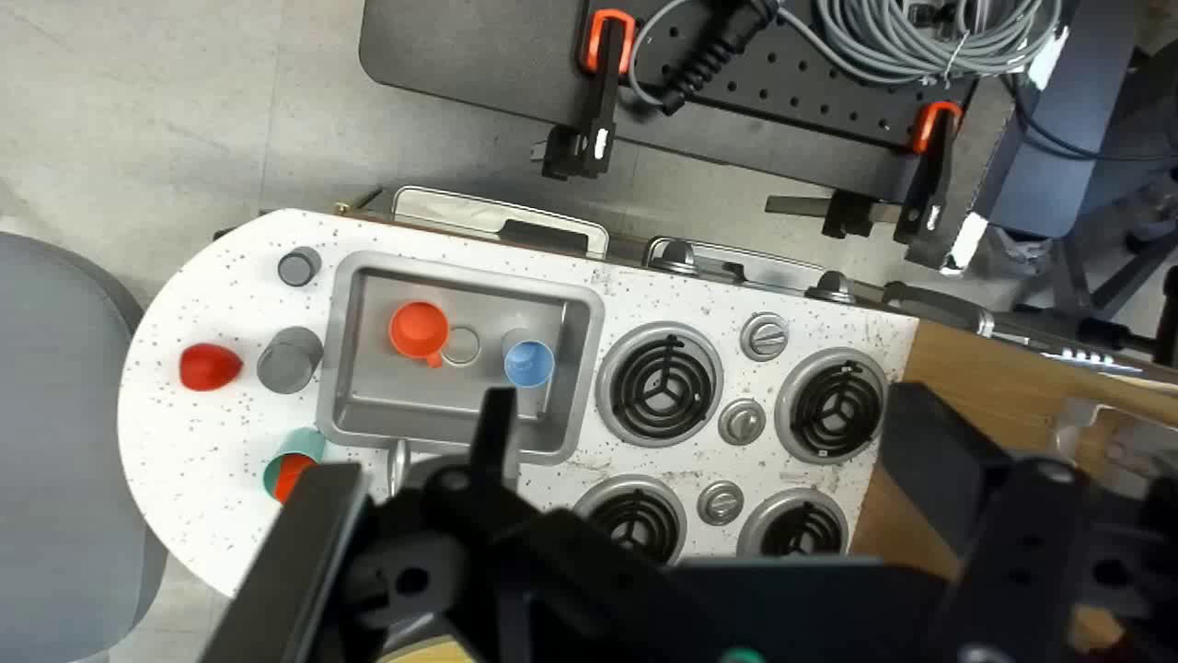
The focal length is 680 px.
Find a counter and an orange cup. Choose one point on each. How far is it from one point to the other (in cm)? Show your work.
Counter: pixel (197, 442), depth ≈ 61.2 cm
Orange cup: pixel (419, 330), depth ≈ 64.3 cm
Difference in the image plane ≈ 21.8 cm
Depth difference = 64.3 - 61.2 = 3.1 cm
Distance = √(difference in the image plane² + depth difference²) = √(21.8² + 3.1²) = 22.0 cm
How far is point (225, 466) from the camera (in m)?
0.623
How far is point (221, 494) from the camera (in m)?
0.628
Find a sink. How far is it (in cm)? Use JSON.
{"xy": [414, 419], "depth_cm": 67.7}
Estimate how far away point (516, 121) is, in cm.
112.2
